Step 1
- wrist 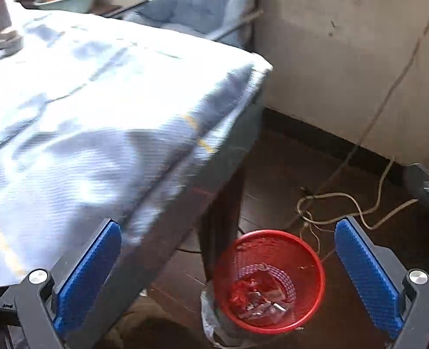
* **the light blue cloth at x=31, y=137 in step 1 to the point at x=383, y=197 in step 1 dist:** 48.2 in
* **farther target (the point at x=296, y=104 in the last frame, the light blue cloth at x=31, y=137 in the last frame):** the point at x=296, y=104 in the last frame
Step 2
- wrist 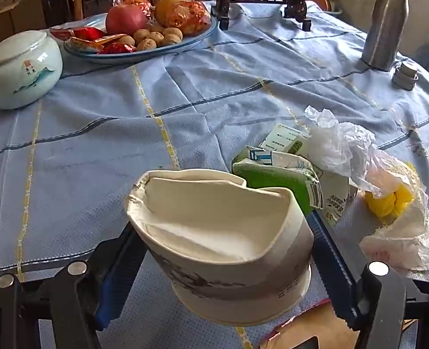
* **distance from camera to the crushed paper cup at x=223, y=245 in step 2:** 2.8 in
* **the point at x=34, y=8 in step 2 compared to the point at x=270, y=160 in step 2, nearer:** the point at x=270, y=160 in step 2
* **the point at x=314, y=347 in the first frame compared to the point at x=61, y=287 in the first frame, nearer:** the point at x=61, y=287 in the first frame
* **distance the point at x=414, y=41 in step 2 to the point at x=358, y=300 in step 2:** 57.5 in
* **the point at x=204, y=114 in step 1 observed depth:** 7.9 in
